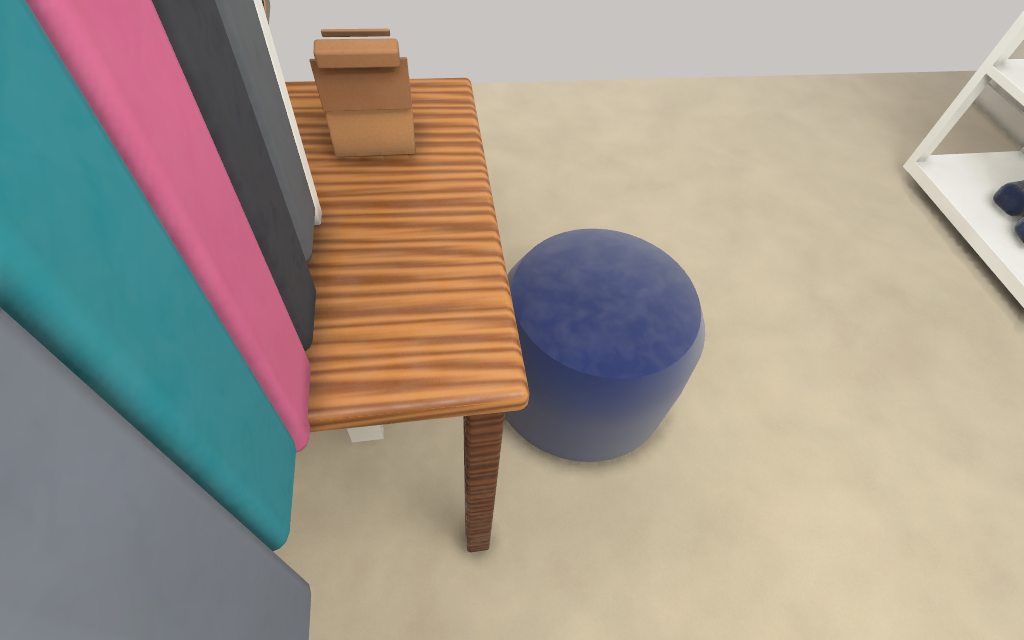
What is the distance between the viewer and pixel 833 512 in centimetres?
143.7

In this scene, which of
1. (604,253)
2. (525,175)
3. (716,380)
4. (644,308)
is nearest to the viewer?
(644,308)

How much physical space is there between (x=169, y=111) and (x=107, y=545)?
0.253 meters

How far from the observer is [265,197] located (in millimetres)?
543

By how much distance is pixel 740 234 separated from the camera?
2024 mm

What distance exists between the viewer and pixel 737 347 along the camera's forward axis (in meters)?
1.726

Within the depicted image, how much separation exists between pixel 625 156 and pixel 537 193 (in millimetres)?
439

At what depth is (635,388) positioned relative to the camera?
118.4 centimetres

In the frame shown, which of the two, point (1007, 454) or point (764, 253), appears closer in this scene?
point (1007, 454)

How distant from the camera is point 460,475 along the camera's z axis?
143.3cm

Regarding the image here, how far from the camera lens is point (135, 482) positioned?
0.276 m

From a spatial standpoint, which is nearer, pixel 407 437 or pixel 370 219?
pixel 370 219

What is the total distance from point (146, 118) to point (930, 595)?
69.12 inches

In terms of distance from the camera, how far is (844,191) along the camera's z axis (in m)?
2.206

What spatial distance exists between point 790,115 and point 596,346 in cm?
195.0

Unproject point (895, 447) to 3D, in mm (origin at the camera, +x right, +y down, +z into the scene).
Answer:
(1070, 356, 1558)

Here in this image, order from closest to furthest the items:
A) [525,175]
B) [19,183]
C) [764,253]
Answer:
[19,183] < [764,253] < [525,175]

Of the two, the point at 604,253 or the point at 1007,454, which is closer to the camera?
the point at 604,253

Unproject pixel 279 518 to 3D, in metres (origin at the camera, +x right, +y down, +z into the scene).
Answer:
(-0.209, 0.179, 0.503)

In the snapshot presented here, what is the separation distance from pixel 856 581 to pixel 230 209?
1.556 metres

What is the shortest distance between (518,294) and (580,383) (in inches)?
9.85

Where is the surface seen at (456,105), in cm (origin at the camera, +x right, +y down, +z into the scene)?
(-10.0, -38.8, 101.1)

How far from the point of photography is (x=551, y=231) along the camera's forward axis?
6.471 ft
